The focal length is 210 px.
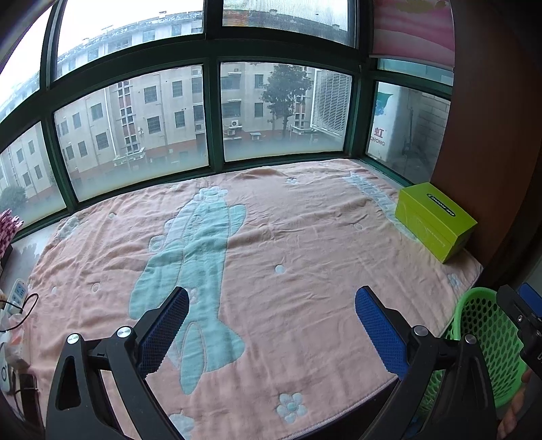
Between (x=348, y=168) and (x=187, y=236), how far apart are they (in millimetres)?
656

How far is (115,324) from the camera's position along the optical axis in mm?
259

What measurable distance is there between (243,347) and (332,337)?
5.12 inches

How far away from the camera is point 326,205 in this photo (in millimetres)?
550

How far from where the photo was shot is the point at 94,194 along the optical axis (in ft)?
1.89

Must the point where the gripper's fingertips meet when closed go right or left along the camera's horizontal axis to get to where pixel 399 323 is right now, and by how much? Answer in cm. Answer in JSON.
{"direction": "right", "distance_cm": 5.7}

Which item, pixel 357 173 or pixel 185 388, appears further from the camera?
pixel 357 173

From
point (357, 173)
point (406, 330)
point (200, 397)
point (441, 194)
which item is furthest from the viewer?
point (357, 173)

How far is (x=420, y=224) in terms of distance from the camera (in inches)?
16.70

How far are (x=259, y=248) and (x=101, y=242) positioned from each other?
419mm

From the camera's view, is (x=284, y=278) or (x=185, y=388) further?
(x=284, y=278)

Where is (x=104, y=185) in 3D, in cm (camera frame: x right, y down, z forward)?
(-62.0, -16.7, 58.6)

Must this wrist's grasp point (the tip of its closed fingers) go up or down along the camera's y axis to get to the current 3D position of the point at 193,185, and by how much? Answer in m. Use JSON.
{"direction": "up", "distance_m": 0.178}

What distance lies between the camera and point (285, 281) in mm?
356

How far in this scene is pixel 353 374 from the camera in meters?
0.22

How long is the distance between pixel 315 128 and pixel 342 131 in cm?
15.3

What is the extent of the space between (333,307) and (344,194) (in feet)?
1.28

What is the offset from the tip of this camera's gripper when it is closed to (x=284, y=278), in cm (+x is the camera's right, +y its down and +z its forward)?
(2.4, 4.9, 23.2)

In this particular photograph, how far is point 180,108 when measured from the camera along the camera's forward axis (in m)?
0.56

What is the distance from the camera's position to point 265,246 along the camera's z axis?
1.389 feet

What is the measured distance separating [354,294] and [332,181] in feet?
1.46

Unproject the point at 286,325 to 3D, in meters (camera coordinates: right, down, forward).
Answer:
(0.024, 0.143, 0.289)

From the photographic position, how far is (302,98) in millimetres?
686

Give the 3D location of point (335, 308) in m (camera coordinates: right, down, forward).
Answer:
(0.106, 0.126, 0.310)

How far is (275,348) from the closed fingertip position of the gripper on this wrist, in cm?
18.4

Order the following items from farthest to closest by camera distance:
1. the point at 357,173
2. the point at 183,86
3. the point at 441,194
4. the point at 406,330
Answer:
1. the point at 357,173
2. the point at 183,86
3. the point at 441,194
4. the point at 406,330

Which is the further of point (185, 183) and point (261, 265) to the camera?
point (185, 183)
